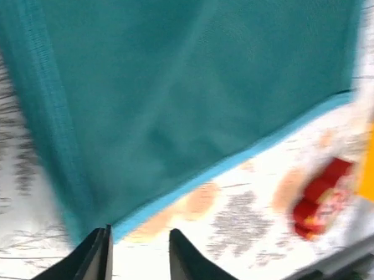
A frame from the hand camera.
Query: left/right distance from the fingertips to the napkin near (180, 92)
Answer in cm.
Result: 2.0 cm right
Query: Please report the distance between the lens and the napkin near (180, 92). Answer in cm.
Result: 17.0 cm
